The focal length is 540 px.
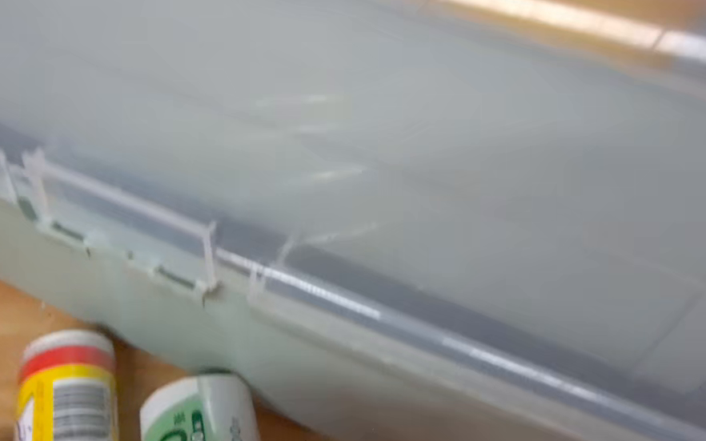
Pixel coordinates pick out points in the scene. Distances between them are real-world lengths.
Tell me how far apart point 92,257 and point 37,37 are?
79 mm

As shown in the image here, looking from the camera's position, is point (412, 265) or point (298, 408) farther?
point (298, 408)

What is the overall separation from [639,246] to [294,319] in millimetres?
95

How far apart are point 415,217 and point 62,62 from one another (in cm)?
11.9

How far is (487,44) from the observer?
115 millimetres

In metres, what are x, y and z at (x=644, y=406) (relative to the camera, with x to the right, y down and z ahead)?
(0.077, 0.047, 0.149)

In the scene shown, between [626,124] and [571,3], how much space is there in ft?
0.090

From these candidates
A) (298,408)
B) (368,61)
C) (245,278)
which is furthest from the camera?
(298,408)

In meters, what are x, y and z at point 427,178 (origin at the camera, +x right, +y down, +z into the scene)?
(0.019, -0.010, 0.143)

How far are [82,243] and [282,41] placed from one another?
0.101 m

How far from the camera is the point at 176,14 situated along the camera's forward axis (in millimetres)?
135

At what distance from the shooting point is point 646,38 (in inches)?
4.18

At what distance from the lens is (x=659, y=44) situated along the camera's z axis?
0.106 metres

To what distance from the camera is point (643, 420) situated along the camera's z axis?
0.486ft

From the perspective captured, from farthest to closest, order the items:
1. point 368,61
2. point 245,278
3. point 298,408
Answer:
point 298,408, point 245,278, point 368,61

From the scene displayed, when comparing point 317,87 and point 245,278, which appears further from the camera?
point 245,278

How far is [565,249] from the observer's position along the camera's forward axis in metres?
0.145

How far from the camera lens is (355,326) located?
0.159 meters

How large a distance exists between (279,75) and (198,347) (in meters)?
0.133

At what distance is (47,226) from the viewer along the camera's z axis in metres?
0.178

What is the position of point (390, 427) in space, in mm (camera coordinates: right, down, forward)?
(14, 77, 216)

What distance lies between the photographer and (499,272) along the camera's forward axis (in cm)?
15.8

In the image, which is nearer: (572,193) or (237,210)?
(572,193)
